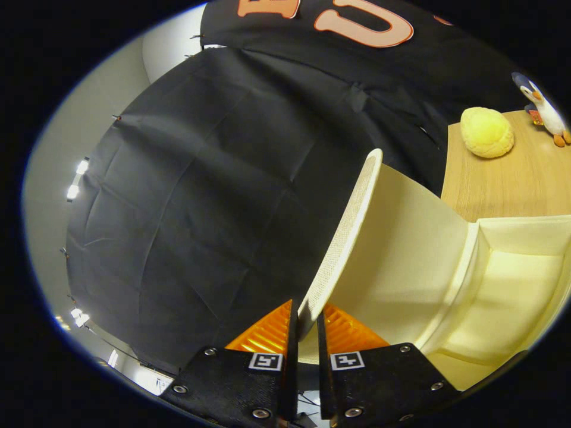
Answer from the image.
(1) At what distance from the camera does the spot at pixel (234, 123) appear? Use a full sentence.
Solution: Relative to the camera, the spot at pixel (234, 123) sits at a depth of 0.641 m.
(2) How far off is the spot at pixel (219, 264) from whoever took this picture? Use a full sentence.
Solution: The range from the camera to the spot at pixel (219, 264) is 0.633 m.
(3) How far into the scene is the spot at pixel (214, 288), counting from the camera? Use a full sentence.
Solution: The distance between the lens and the spot at pixel (214, 288) is 0.627 m.
(4) How far is the spot at pixel (320, 258) from me, looking through this camera? Use a full sentence.
Solution: In this image, the depth of the spot at pixel (320, 258) is roughly 0.699 m.
(5) More than 1 m between the camera and the spot at pixel (210, 197)? Reply YES or NO.
Solution: NO
(6) How far from the camera would you say the spot at pixel (233, 211) is? Use a full sentence.
Solution: From where the picture was taken, the spot at pixel (233, 211) is about 0.644 m away.
